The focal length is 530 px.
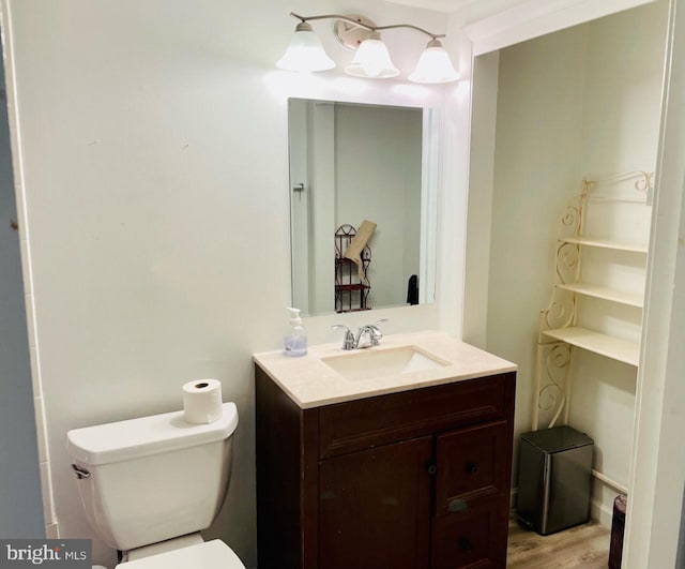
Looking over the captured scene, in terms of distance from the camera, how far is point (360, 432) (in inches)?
64.6

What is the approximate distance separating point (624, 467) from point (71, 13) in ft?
9.03

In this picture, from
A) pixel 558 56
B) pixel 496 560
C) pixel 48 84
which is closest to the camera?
pixel 48 84

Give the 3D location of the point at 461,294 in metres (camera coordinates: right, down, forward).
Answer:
(0.49, 0.04, 2.21)

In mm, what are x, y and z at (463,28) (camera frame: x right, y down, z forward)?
(466, -981, 2049)

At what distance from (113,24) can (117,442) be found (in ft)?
4.12

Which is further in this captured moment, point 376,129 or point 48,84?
point 376,129

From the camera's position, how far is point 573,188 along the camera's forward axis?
255 centimetres

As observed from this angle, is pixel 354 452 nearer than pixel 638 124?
Yes

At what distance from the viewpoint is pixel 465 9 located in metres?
2.04

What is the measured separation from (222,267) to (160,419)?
0.55m

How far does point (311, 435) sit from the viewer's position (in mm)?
1567

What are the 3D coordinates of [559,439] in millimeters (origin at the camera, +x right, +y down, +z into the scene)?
(1015, 727, 2502)

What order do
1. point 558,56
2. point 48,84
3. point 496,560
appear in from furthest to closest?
1. point 558,56
2. point 496,560
3. point 48,84

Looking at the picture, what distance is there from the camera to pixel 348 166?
2064mm

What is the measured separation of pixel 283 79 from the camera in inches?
74.1

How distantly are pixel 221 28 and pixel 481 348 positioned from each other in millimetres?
1604

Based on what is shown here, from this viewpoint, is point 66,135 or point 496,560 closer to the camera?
point 66,135

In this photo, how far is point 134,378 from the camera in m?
1.79

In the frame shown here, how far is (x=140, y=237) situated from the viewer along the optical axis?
1745 mm

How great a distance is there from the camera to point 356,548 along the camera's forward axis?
5.56ft

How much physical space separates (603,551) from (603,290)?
44.6 inches

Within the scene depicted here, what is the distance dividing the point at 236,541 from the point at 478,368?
3.75 ft
